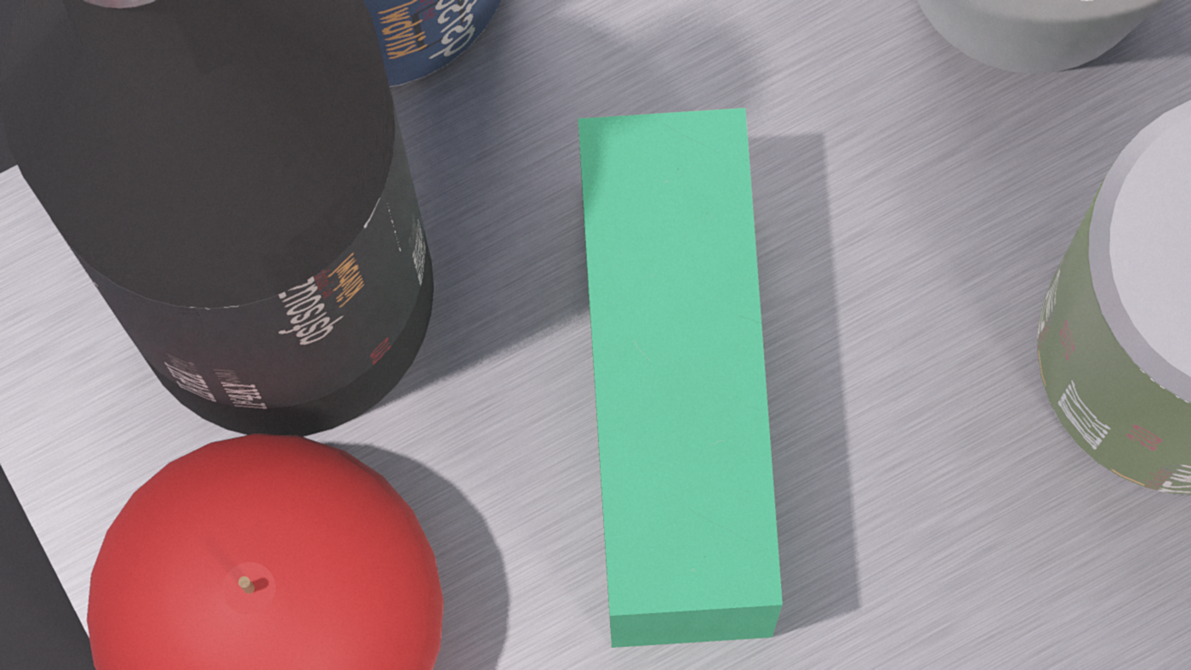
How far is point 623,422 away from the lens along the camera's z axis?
32.27 inches

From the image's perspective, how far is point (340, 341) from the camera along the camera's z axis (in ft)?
2.63

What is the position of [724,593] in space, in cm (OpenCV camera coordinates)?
(2.9, 5.9, 81.1)

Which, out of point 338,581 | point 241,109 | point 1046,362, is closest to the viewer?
point 241,109

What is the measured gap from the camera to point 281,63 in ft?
2.20

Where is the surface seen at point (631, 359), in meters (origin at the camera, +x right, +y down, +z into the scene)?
(0.008, 0.006, 0.823)

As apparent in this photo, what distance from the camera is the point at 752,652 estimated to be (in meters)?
0.87

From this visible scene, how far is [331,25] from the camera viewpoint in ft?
2.26

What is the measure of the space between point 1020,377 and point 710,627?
0.10 meters

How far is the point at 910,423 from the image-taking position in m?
0.88

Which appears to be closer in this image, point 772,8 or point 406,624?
point 406,624

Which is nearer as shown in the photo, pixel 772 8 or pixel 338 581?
pixel 338 581

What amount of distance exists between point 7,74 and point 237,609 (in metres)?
0.15

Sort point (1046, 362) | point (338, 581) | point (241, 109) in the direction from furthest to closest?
point (1046, 362)
point (338, 581)
point (241, 109)

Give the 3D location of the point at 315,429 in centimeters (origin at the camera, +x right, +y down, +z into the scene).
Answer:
(-6.9, 2.3, 87.6)

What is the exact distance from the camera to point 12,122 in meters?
0.70

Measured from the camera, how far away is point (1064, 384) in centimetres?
84.9

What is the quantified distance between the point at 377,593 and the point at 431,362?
0.10m

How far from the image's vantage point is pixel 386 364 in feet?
2.81

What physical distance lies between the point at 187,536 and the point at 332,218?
0.12 metres

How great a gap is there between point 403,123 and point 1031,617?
19.9cm

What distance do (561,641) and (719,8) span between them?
16.5 cm
